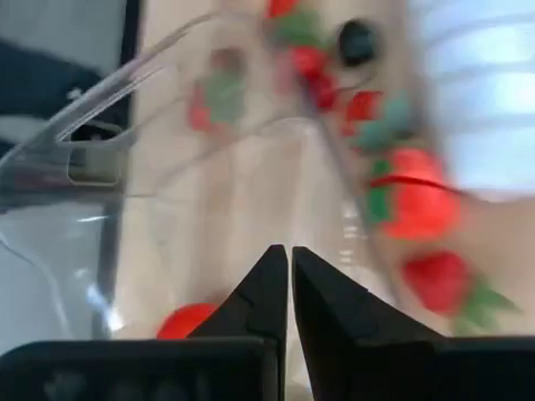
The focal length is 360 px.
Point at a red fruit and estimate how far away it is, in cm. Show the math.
Pixel: (436, 273)
Edge pixels: (418, 297), (464, 262)
Apparent span = sqrt((464 - 418)^2 + (297 - 262)^2) = 58 px
True span ≈ 2.8 cm
Distance = focal length * true span / apparent span = 360 * 2.8 / 58 = 17.4 cm
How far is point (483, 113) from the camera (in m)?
0.157
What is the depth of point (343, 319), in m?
0.064
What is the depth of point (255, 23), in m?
0.238
